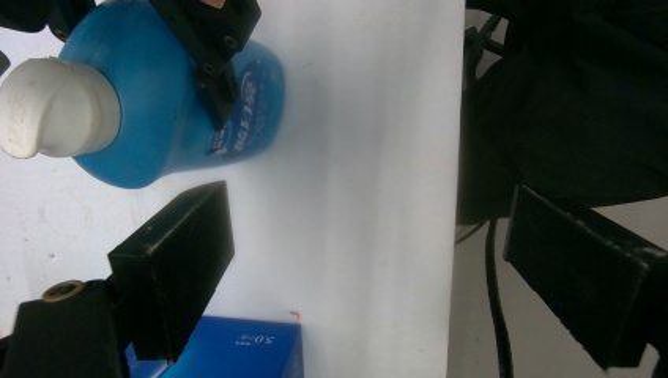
does the camera sit more than 44 millimetres from the white cap @ (54, 107)
Reply YES or NO.
Answer:
YES
Less than 710 millimetres between the lens and pixel (167, 194)? Reply YES or NO.
Answer:
YES
Is pixel (93, 246) more distant from the camera than 810 millimetres? Reply YES or NO.
Answer:
NO
Give me the direct distance from the white cap @ (54, 107) to pixel (164, 59).
Answer:
43 millimetres
How far off is pixel (93, 246) from pixel (167, 194)?
Answer:
109 millimetres
Estimate the camera's range to pixel (574, 232).
Answer:
73 millimetres
